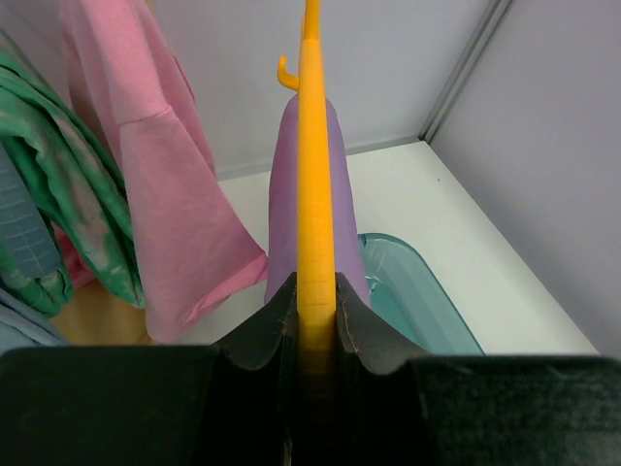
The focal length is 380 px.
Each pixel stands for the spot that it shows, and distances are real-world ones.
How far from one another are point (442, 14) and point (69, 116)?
0.677 metres

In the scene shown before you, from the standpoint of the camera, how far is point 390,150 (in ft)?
2.910

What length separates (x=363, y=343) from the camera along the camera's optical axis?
8.3cm

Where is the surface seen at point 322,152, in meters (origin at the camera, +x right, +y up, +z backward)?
(0.002, 0.027, -0.125)

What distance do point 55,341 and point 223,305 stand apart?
299 millimetres

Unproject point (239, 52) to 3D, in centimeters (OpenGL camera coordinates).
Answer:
(-11.6, 27.4, -57.2)

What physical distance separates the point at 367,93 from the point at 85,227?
634mm

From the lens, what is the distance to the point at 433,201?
2.679 ft

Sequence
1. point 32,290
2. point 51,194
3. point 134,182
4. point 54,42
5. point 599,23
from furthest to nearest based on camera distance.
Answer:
point 599,23 → point 54,42 → point 32,290 → point 51,194 → point 134,182

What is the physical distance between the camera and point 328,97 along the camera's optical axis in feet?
2.388

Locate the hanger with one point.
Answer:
(310, 194)

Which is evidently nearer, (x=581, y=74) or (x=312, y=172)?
(x=312, y=172)

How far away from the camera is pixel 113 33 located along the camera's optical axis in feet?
0.519

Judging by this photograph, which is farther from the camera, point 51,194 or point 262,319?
point 51,194

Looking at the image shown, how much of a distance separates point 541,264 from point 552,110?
303mm

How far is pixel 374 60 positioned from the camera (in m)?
0.704

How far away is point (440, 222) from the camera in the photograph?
783 millimetres

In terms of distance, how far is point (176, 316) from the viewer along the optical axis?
0.288 m
